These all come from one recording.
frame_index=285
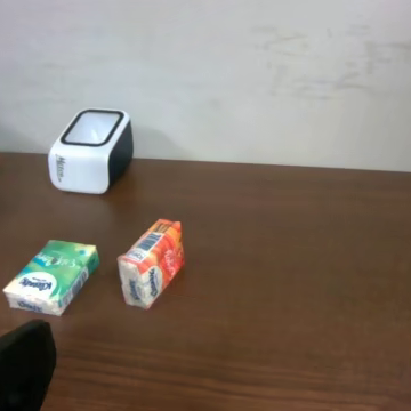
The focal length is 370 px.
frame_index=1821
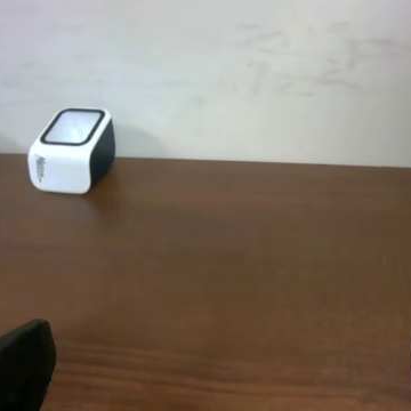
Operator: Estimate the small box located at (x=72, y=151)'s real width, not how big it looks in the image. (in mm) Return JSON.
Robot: {"estimate_mm": 119}
